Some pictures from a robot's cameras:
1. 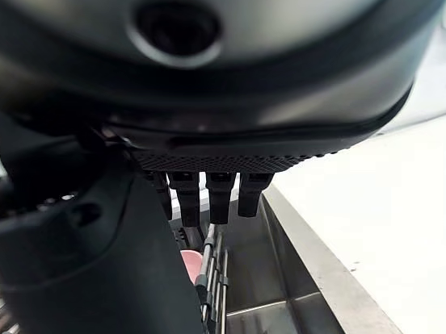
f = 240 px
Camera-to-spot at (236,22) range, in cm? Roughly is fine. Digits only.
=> 5
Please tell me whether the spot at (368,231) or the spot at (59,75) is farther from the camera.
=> spot at (368,231)
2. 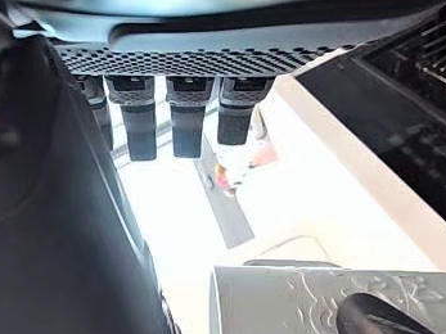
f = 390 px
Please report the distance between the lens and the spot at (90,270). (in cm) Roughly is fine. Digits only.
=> 6
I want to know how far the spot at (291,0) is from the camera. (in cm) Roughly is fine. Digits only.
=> 5
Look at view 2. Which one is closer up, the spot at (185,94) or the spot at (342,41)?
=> spot at (342,41)
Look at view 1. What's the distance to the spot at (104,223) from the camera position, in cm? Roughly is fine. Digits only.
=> 5
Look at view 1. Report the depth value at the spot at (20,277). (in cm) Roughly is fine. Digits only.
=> 5
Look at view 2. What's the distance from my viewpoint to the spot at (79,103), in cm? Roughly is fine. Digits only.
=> 6
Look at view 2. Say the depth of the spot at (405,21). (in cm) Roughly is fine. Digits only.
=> 6
